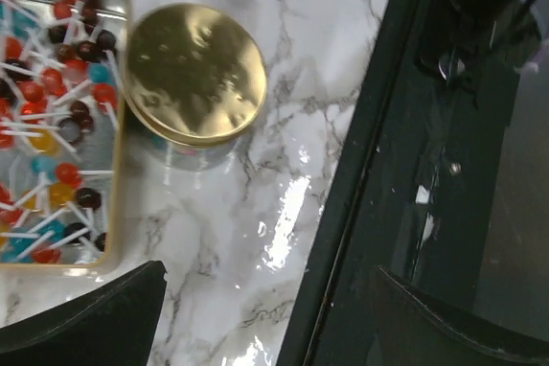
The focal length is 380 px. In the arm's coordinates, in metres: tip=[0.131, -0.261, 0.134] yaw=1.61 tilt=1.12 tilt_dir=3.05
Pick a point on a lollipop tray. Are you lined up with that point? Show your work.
Lollipop tray: at (48, 104)
Going straight down, the gripper lands at: (226, 293)
Gap right in the picture: about -0.124 m
Gap up in the picture: about 0.122 m
Picture right, in the arm's axes = (cos(yaw), sin(yaw)) = (cos(1.61), sin(1.61)) = (-0.039, 0.999)
Picture up, in the arm's axes = (-sin(yaw), cos(yaw)) = (-0.999, -0.039)
Move = gap right * picture right + gap up * picture up = -0.124 * (-0.039, 0.999) + 0.122 * (-0.999, -0.039) = (-0.117, -0.129) m
Goal = tip + move = (0.131, -0.261) + (-0.117, -0.129) = (0.014, -0.390) m
Length of the move = sqrt((-0.117)^2 + (-0.129)^2) = 0.174 m
Lined up (within 0.02 m)? 0.174 >= 0.02, so no
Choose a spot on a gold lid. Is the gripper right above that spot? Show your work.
Gold lid: at (196, 82)
Going straight down, the gripper lands at: (226, 293)
Gap right in the picture: about -0.030 m
Gap up in the picture: about 0.115 m
Picture right, in the arm's axes = (cos(yaw), sin(yaw)) = (cos(1.61), sin(1.61)) = (-0.039, 0.999)
Picture up, in the arm's axes = (-sin(yaw), cos(yaw)) = (-0.999, -0.039)
Move = gap right * picture right + gap up * picture up = -0.030 * (-0.039, 0.999) + 0.115 * (-0.999, -0.039) = (-0.114, -0.034) m
Goal = tip + move = (0.131, -0.261) + (-0.114, -0.034) = (0.017, -0.295) m
Length of the move = sqrt((-0.114)^2 + (-0.034)^2) = 0.119 m
Lined up (within 0.02 m)? 0.119 >= 0.02, so no
